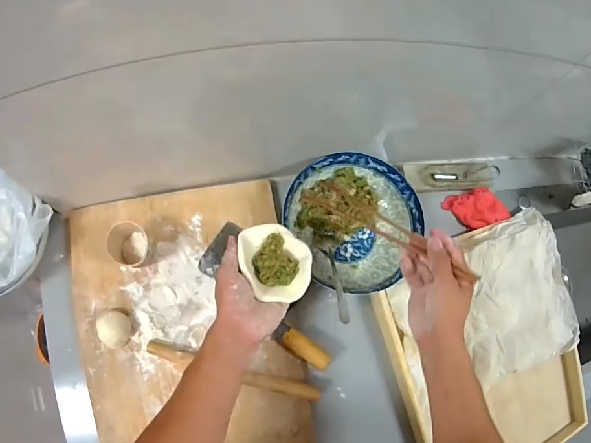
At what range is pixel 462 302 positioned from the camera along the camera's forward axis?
0.441m

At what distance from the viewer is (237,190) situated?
66.0 cm

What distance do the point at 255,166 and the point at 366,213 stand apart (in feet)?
0.663

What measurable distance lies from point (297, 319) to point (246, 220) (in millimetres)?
183

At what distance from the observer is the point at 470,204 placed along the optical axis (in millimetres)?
731

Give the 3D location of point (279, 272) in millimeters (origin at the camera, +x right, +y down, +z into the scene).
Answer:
(-20, 64, 503)

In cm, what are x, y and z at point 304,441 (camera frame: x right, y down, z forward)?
(1.4, 35.4, 57.1)

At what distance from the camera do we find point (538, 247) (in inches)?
26.75

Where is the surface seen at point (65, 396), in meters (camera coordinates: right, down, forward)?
(-0.393, 0.287, 0.544)

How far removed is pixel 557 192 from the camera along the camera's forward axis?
81.2 cm

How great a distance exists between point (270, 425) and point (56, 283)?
43.4cm

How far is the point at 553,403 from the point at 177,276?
2.589 feet

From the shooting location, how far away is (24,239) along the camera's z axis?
1.662 ft

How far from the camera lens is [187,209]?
2.129 feet

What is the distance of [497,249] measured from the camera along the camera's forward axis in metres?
0.666

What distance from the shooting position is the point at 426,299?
0.461m
